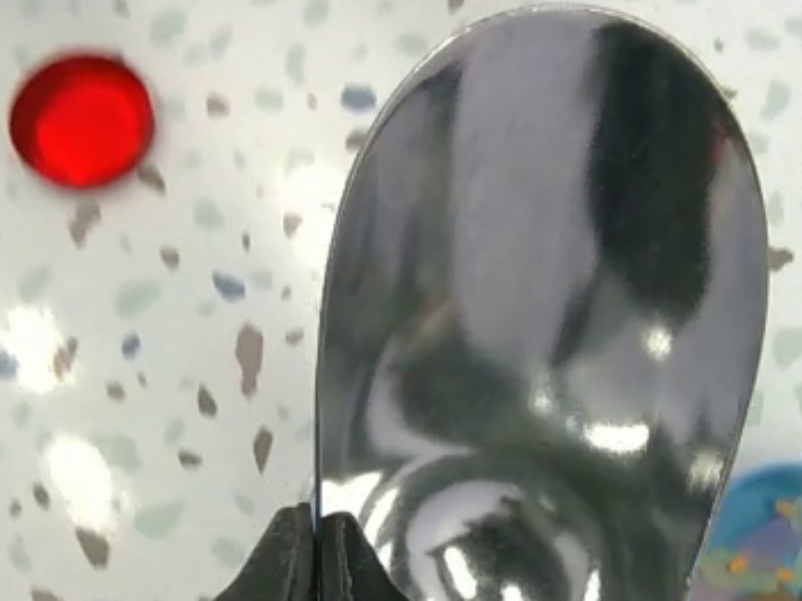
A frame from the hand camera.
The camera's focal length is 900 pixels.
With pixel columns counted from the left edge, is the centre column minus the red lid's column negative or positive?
Positive.
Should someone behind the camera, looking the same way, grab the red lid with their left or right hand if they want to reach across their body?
Right.
